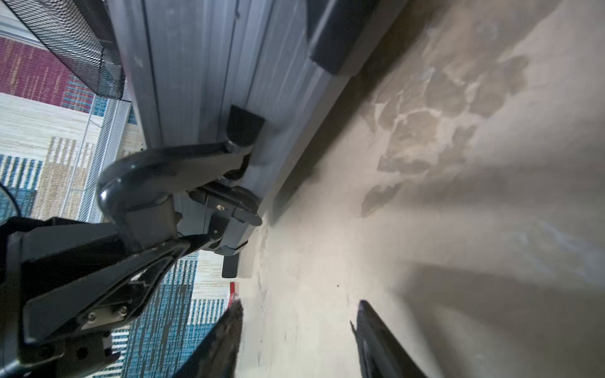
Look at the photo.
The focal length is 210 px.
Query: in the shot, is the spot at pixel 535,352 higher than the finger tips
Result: no
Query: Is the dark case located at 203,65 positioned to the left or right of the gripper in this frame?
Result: left
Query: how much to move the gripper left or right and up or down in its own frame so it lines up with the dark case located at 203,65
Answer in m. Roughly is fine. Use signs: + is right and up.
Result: [-0.04, 0.09]
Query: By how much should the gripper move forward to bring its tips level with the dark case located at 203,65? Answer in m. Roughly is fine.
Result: 0.05
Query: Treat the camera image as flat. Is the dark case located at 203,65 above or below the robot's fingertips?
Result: above
